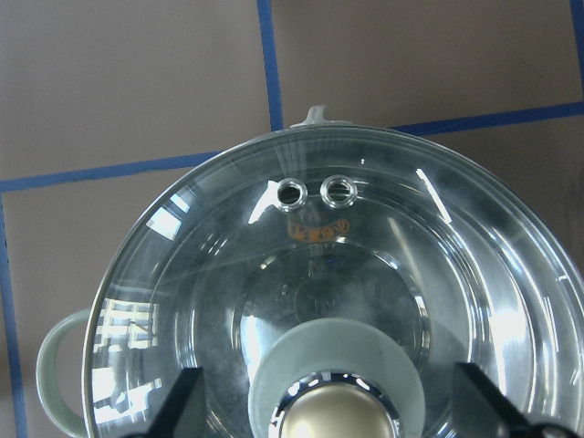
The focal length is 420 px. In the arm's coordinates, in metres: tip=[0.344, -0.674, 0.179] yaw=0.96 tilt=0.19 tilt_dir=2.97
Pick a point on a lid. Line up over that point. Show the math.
Lid: pixel (295, 193)
Where the gripper would land: (326, 374)
Error right in the picture ≈ -0.016 m
Error up in the picture ≈ 0.078 m
Picture right, in the arm's axes = (cos(yaw), sin(yaw)) = (cos(0.96), sin(0.96)) = (0.574, 0.819)
Picture up, in the arm's axes = (-sin(yaw), cos(yaw)) = (-0.819, 0.574)
Move = error right × picture right + error up × picture up = -0.016 × (0.574, 0.819) + 0.078 × (-0.819, 0.574) = (-0.073, 0.032) m
New position = tip + move = (0.344, -0.674) + (-0.073, 0.032) = (0.271, -0.642) m
Distance to move = √((-0.073)² + 0.032²) = 0.080 m
Lined up before moving (within 0.02 m)? 0.080 ≥ 0.02, so no
